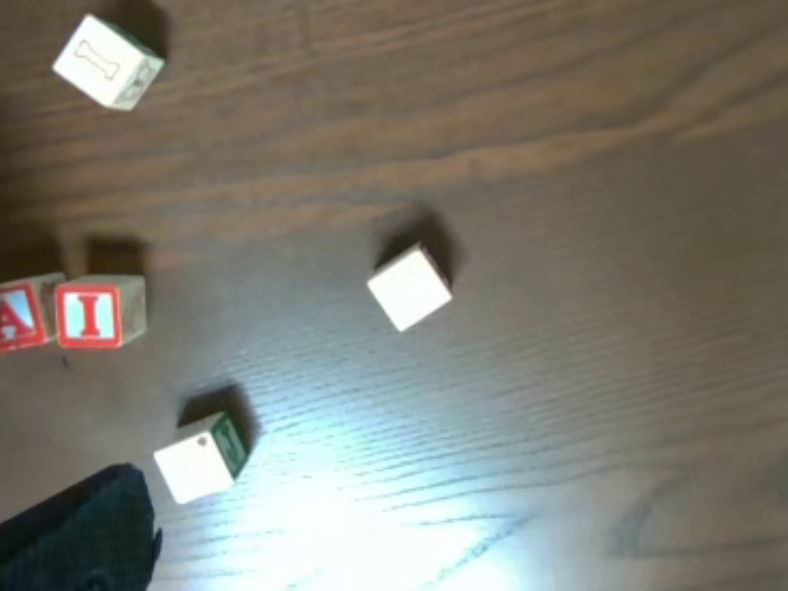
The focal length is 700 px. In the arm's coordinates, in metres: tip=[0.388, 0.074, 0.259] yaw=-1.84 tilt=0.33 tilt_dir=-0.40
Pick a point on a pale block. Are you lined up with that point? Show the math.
Pale block: pixel (406, 284)
Where the gripper would land: (457, 277)
Gap right in the picture ≈ -0.025 m
Gap up in the picture ≈ -0.001 m
Picture right, in the arm's axes = (cos(yaw), sin(yaw)) = (cos(-1.84), sin(-1.84)) = (-0.266, -0.964)
Picture up, in the arm's axes = (-sin(yaw), cos(yaw)) = (0.964, -0.266)
Move = gap right · picture right + gap up · picture up = -0.025 · (-0.266, -0.964) + (-0.001) · (0.964, -0.266) = (0.006, 0.024) m
Target = tip + move = (0.388, 0.074) + (0.006, 0.024) = (0.394, 0.098) m
Length of the move = √(0.006² + 0.024²) = 0.025 m
Lined up (within 0.02 m)? 0.025 ≥ 0.02, so no
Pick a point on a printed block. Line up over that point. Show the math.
Printed block: pixel (18, 321)
Where the gripper would land: (457, 277)
Gap right in the picture ≈ -0.206 m
Gap up in the picture ≈ -0.017 m
Picture right, in the arm's axes = (cos(yaw), sin(yaw)) = (cos(-1.84), sin(-1.84)) = (-0.266, -0.964)
Picture up, in the arm's axes = (-sin(yaw), cos(yaw)) = (0.964, -0.266)
Move = gap right · picture right + gap up · picture up = -0.206 · (-0.266, -0.964) + (-0.017) · (0.964, -0.266) = (0.038, 0.203) m
Target = tip + move = (0.388, 0.074) + (0.038, 0.203) = (0.426, 0.277) m
Length of the move = √(0.038² + 0.203²) = 0.207 m
Lined up before moving (within 0.02 m)? 0.207 ≥ 0.02, so no
